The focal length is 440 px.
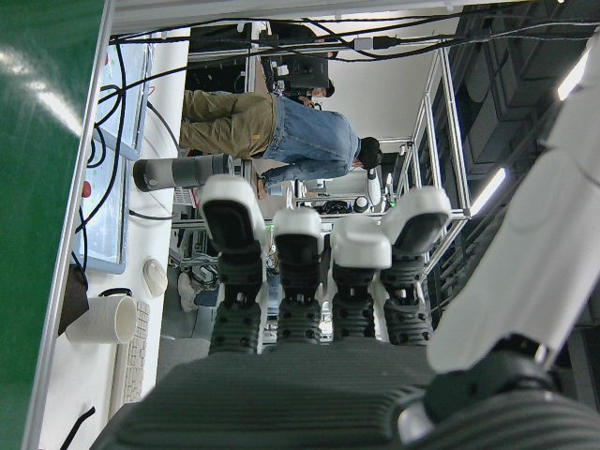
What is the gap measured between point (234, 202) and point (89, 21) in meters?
0.278

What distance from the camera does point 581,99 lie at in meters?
0.145

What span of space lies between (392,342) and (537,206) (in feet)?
0.283

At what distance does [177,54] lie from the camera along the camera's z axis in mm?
1341

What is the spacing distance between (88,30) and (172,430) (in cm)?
33.2

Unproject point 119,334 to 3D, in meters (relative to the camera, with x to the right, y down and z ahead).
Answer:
(-0.329, 0.192, 0.786)

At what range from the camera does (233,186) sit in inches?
6.83

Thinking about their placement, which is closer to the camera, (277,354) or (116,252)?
(277,354)

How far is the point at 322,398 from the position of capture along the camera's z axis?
0.477 ft

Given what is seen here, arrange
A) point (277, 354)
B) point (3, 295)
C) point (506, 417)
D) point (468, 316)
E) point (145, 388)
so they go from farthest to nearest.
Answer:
point (145, 388) > point (3, 295) > point (277, 354) > point (468, 316) > point (506, 417)

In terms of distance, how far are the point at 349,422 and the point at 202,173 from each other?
0.943 metres

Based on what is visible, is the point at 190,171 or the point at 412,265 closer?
the point at 412,265

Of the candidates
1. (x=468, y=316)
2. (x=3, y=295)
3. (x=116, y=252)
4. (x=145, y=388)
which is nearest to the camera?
(x=468, y=316)

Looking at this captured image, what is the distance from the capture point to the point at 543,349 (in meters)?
0.138

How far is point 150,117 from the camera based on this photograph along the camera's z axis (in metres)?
1.128

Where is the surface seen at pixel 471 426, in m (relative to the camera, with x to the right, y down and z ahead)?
(0.049, 0.057, 0.125)

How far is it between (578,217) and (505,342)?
4.5 centimetres

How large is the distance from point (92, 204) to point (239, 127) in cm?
162.6

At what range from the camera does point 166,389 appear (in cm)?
15.7

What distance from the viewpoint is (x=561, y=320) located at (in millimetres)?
138

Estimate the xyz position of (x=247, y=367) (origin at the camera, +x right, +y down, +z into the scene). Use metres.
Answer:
(-0.020, 0.053, 0.165)

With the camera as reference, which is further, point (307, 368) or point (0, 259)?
point (0, 259)

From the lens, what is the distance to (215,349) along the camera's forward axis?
19.9cm
